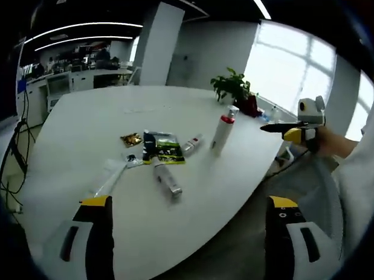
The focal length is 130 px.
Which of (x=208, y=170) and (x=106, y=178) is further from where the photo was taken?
(x=208, y=170)

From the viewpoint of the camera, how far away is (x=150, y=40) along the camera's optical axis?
2.06 metres

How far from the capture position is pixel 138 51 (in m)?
2.34

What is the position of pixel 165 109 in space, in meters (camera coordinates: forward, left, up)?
(0.660, 0.115, 0.158)

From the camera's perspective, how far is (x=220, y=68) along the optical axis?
98.42 inches

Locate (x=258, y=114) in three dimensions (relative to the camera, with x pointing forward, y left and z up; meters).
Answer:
(1.023, -0.648, 0.236)

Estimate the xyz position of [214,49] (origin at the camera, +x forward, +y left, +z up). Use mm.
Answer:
(2465, -635, 2166)

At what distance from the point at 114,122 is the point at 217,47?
3.05m

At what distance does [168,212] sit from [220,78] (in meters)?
1.09

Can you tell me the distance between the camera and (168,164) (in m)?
0.34

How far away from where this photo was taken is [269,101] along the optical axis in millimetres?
2012

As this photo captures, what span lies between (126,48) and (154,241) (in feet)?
20.08

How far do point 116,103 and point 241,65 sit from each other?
255.4 centimetres

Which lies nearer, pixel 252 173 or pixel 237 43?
pixel 252 173

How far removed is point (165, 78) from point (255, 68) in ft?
6.95

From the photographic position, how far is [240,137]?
1.953 ft

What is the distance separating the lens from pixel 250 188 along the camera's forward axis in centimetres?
31.9

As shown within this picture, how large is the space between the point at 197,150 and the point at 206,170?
0.09 m

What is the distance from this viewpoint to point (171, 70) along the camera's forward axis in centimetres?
354.5

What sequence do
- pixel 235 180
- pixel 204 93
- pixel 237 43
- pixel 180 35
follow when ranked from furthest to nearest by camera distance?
pixel 180 35 → pixel 237 43 → pixel 204 93 → pixel 235 180

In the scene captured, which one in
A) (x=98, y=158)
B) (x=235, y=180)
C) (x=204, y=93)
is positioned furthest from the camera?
(x=204, y=93)

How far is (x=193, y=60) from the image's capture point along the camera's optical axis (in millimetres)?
2928
